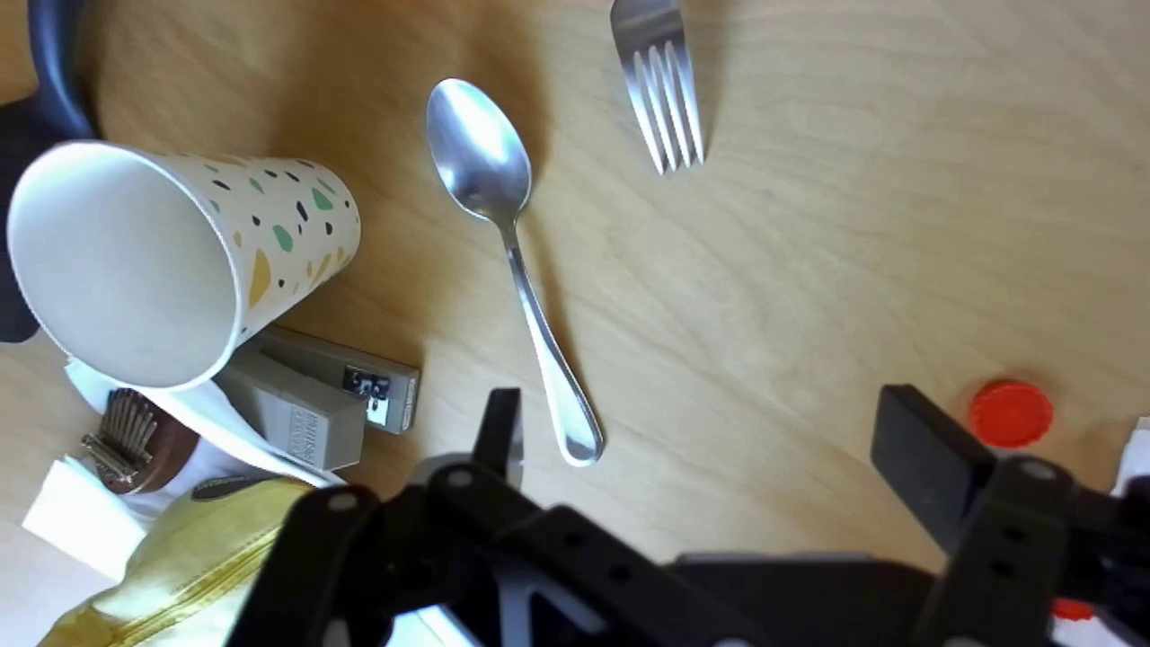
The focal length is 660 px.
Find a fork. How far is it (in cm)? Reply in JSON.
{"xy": [661, 80], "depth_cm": 27.2}
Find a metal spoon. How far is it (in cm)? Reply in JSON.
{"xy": [480, 153], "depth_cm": 29.2}
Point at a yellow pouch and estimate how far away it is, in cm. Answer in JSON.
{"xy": [197, 566], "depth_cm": 33.0}
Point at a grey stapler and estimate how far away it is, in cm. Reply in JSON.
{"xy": [311, 395], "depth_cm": 30.0}
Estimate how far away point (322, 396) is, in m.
0.300
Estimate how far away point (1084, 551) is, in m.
0.113
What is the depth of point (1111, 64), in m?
0.253
